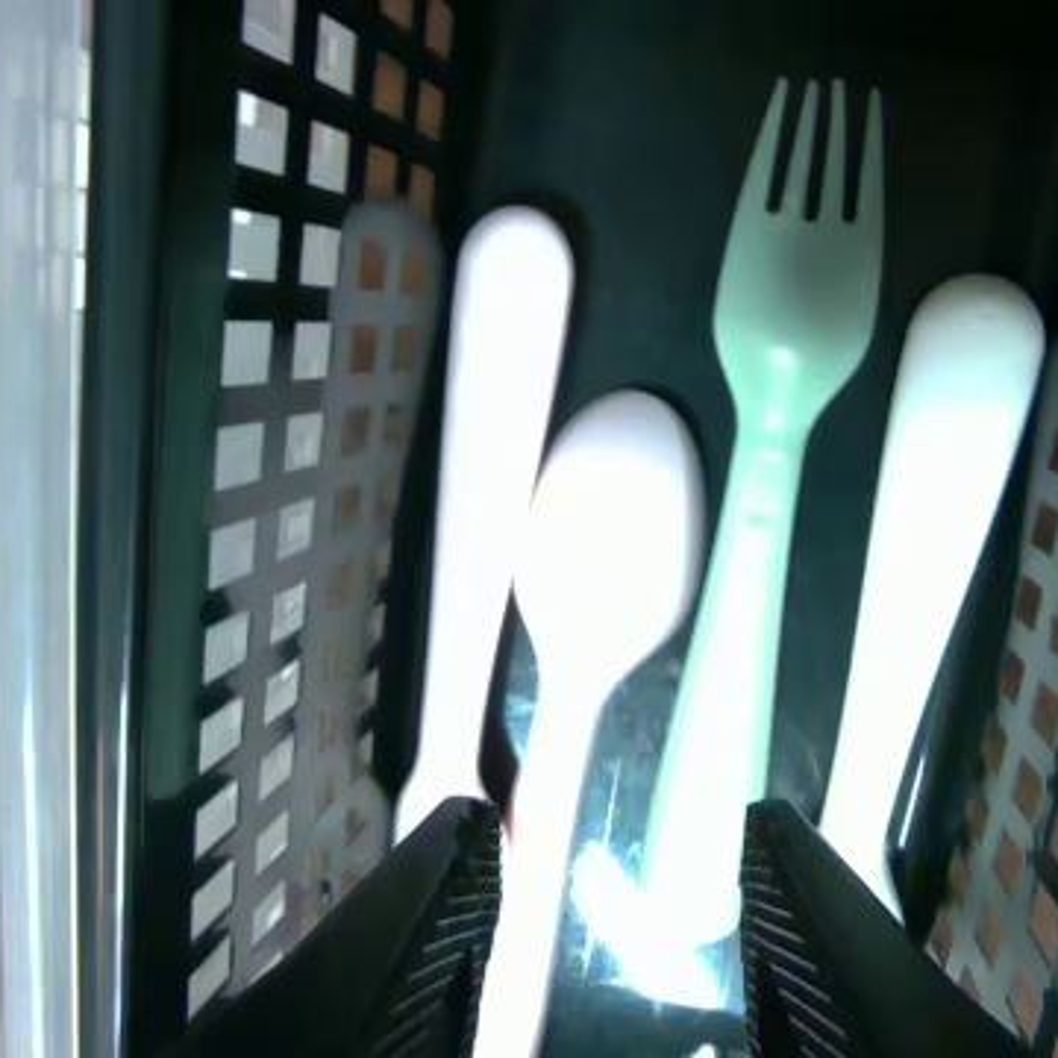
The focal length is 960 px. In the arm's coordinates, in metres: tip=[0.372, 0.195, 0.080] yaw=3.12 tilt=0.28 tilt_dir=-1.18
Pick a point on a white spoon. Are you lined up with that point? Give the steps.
White spoon: at (612, 533)
Where the gripper would land: (666, 645)
Error right in the image ≈ -0.010 m
Error up in the image ≈ 0.020 m
Image right, in the arm's axes = (cos(yaw), sin(yaw)) = (cos(3.12), sin(3.12)) = (-1.000, 0.022)
Image up, in the arm's axes = (-sin(yaw), cos(yaw)) = (-0.022, -1.000)
Move = error right × image right + error up × image up = -0.010 × (-1.000, 0.022) + 0.020 × (-0.022, -1.000) = (0.010, -0.020) m
Target = tip + move = (0.372, 0.195) + (0.010, -0.020) = (0.382, 0.175) m
Length of the move = √(0.010² + (-0.020)²) = 0.022 m
Lined up (within 0.02 m)? 0.022 ≥ 0.02, so no
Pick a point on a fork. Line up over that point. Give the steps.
Fork: at (794, 295)
Where the gripper would land: (666, 645)
Error right in the image ≈ 0.020 m
Error up in the image ≈ 0.061 m
Image right, in the arm's axes = (cos(yaw), sin(yaw)) = (cos(3.12), sin(3.12)) = (-1.000, 0.022)
Image up, in the arm's axes = (-sin(yaw), cos(yaw)) = (-0.022, -1.000)
Move = error right × image right + error up × image up = 0.020 × (-1.000, 0.022) + 0.061 × (-0.022, -1.000) = (-0.021, -0.061) m
Target = tip + move = (0.372, 0.195) + (-0.021, -0.061) = (0.351, 0.134) m
Length of the move = √((-0.021)² + (-0.061)²) = 0.065 m
Lined up before the move (within 0.02 m)? 0.065 ≥ 0.02, so no
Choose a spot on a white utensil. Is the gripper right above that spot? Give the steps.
White utensil: at (515, 254)
Where the gripper would land: (666, 645)
Error right in the image ≈ -0.026 m
Error up in the image ≈ 0.067 m
Image right, in the arm's axes = (cos(yaw), sin(yaw)) = (cos(3.12), sin(3.12)) = (-1.000, 0.022)
Image up, in the arm's axes = (-sin(yaw), cos(yaw)) = (-0.022, -1.000)
Move = error right × image right + error up × image up = -0.026 × (-1.000, 0.022) + 0.067 × (-0.022, -1.000) = (0.025, -0.068) m
Target = tip + move = (0.372, 0.195) + (0.025, -0.068) = (0.397, 0.127) m
Length of the move = √(0.025² + (-0.068)²) = 0.072 m
Lined up (within 0.02 m)? 0.072 ≥ 0.02, so no
